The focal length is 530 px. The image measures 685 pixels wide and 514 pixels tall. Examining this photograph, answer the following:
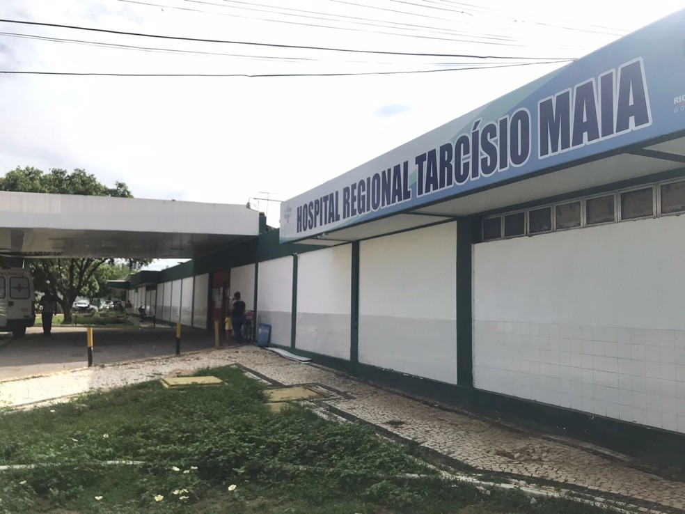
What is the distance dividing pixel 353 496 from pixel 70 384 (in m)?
8.38

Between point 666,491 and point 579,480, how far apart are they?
718mm

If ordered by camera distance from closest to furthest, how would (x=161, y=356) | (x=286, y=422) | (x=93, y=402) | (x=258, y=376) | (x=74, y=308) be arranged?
(x=286, y=422) → (x=93, y=402) → (x=258, y=376) → (x=161, y=356) → (x=74, y=308)

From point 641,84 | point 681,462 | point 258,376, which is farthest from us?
point 258,376

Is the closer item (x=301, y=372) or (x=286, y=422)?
(x=286, y=422)

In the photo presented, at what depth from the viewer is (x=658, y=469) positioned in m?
5.38

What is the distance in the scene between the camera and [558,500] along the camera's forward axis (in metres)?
4.45

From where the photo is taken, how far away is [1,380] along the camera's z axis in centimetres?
1124

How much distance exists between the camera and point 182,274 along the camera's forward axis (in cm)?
3269

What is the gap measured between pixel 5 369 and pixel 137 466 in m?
9.63

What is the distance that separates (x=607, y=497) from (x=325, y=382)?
21.7ft

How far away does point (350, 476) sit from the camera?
507 centimetres

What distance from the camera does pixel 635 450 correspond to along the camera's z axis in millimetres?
5762

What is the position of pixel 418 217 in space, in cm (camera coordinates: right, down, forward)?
(126, -66, 879)

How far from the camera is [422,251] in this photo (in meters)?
9.65

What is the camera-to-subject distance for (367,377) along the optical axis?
1112 cm

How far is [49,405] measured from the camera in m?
8.72

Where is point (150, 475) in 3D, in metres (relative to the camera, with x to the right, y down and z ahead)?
(-1.91, 2.18, 5.24)

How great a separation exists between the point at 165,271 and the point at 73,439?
3363 cm

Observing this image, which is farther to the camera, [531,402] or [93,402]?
[93,402]

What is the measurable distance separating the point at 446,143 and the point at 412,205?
106 centimetres

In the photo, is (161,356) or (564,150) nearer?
(564,150)

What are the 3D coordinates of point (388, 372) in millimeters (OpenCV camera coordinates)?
(912, 2269, 10359)
